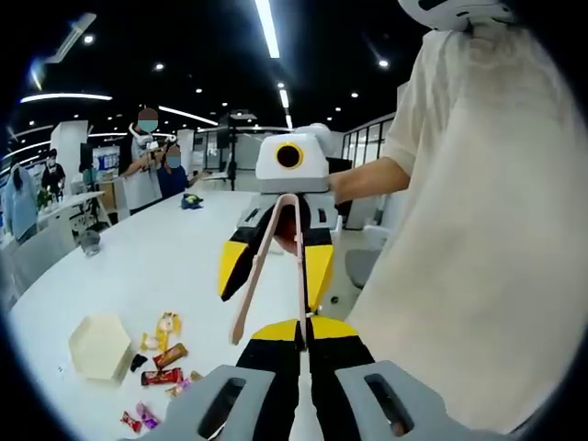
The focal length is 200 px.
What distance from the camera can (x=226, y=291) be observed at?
0.12m

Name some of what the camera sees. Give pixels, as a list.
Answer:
- hexagonal container [99, 348]

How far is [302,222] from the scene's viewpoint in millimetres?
173

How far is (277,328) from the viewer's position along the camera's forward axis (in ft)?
0.29

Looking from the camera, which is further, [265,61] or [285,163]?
[265,61]

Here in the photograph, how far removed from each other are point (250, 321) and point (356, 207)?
9.163 feet

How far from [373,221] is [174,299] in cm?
295.3

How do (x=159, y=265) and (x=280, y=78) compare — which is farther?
(x=280, y=78)

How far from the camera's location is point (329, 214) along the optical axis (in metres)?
0.17

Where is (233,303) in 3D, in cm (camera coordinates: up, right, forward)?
(-20.3, -17.3, 46.6)

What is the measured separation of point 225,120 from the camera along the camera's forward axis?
205.2cm

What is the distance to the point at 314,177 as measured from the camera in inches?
7.54

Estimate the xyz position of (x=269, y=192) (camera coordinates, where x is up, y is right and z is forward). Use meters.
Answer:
(0.037, -0.032, 0.207)

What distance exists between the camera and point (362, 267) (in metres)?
1.23

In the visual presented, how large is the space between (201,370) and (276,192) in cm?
35.9

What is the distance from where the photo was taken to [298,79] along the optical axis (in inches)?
124.65

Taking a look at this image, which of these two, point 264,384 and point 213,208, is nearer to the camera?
point 264,384
